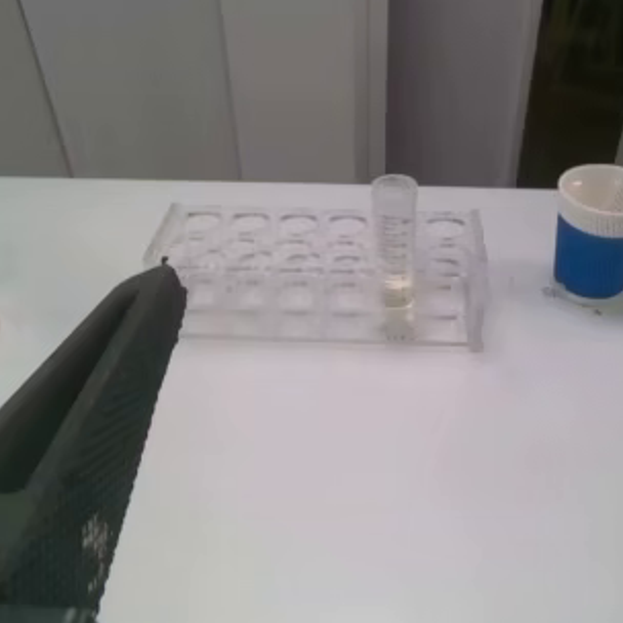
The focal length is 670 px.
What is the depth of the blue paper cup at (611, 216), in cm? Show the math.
Actual size: about 10.1 cm
Opposite edges: (607, 297), (614, 166)
Apparent size = sqrt((614 - 607)^2 + (297 - 166)^2) = 131 px
Depth = focal length * actual size / apparent size = 670 * 10.1 / 131 = 51.7 cm
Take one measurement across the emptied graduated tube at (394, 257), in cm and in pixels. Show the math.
Actual size: about 9.4 cm
Opposite edges: (394, 175), (394, 308)
Apparent size = 308 - 175 = 133 px
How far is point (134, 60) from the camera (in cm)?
133.0
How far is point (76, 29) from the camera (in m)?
1.30
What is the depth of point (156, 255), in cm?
46.7
